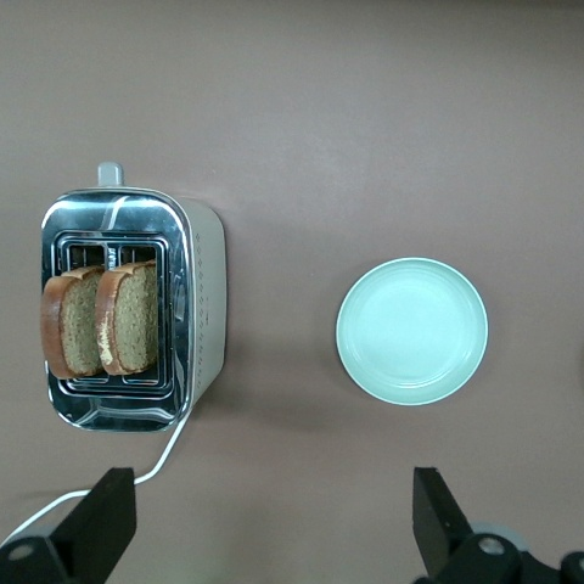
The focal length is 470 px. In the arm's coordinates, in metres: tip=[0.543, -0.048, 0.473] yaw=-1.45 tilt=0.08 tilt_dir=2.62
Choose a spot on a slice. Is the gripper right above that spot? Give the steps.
Slice: at (67, 327)
Spot straight below the gripper: (315, 288)
Offset right in the picture ~ -0.223 m
Offset up in the picture ~ -0.004 m
Picture right, in the arm's axes = (cos(yaw), sin(yaw)) = (cos(-1.45), sin(-1.45)) = (0.121, -0.993)
Picture up, in the arm's axes = (-sin(yaw), cos(yaw)) = (0.993, 0.121)
Move = offset right * picture right + offset up * picture up = -0.223 * (0.121, -0.993) + (-0.004) * (0.993, 0.121) = (-0.031, 0.221) m
Goal = tip + move = (0.543, -0.048) + (-0.031, 0.221) = (0.512, 0.173) m
Distance to move = sqrt((-0.031)**2 + 0.221**2) = 0.223 m
Lined up (within 0.02 m)? 0.223 >= 0.02, so no
